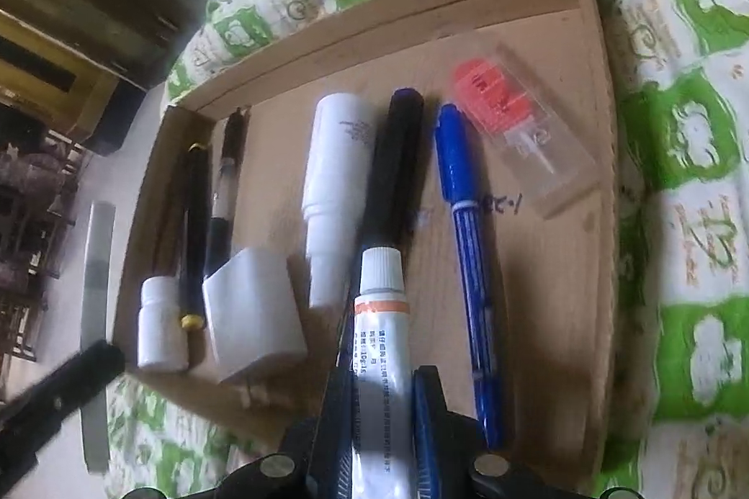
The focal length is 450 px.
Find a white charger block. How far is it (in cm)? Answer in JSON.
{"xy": [254, 312], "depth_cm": 19.4}
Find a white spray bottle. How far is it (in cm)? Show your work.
Location: (337, 186)
Endpoints: (301, 208), (362, 217)
Apparent size = sqrt((362 - 301)**2 + (217 - 208)**2) = 62 px
Actual size ~ 2.7 cm
Distance = focal length * actual size / apparent size = 450 * 2.7 / 62 = 19.6 cm
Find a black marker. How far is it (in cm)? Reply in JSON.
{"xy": [395, 171], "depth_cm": 18.4}
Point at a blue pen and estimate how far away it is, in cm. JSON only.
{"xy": [470, 243], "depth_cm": 15.8}
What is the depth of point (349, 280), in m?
0.183
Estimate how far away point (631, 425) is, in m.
0.116
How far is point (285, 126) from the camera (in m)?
0.261
